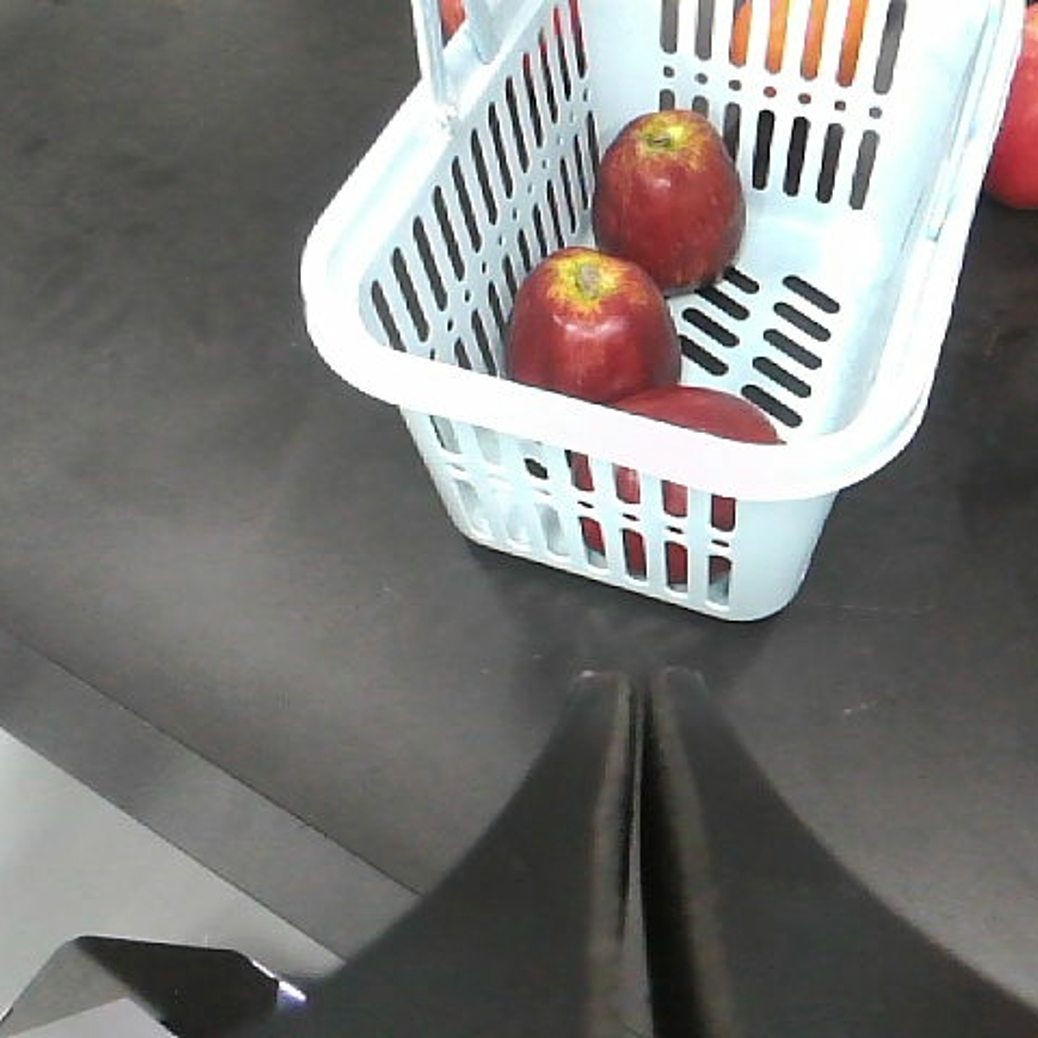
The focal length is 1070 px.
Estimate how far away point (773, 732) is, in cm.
40.9
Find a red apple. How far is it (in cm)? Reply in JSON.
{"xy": [667, 200], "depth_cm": 47.1}
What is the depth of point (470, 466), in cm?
37.8
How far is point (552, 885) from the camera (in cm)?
7.6
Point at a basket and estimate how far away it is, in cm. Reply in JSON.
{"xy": [824, 318], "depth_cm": 51.6}
